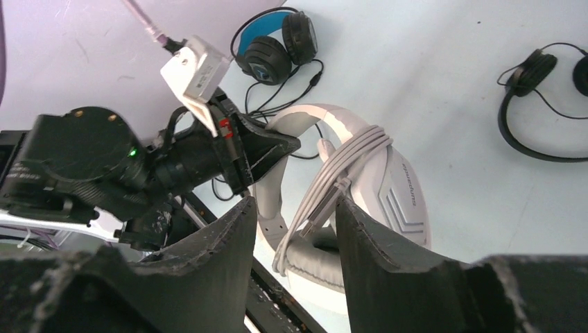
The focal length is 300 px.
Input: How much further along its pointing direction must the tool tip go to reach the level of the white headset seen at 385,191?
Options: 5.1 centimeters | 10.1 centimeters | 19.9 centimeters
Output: 5.1 centimeters
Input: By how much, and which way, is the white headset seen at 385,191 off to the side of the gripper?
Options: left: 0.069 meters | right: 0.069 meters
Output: right: 0.069 meters
